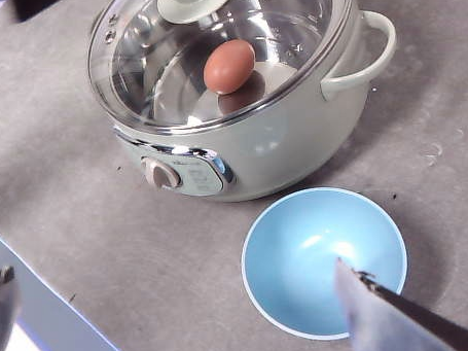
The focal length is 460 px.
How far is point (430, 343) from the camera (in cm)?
7.7
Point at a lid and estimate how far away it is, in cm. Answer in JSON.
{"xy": [287, 5], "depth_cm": 45.3}
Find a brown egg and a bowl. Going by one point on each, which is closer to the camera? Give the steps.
Brown egg: at (229, 65), depth ~ 44.1 cm
Bowl: at (316, 226), depth ~ 39.7 cm
Depths: 39.7 < 44.1
Closer: bowl
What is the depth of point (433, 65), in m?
0.454
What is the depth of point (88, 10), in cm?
73.7
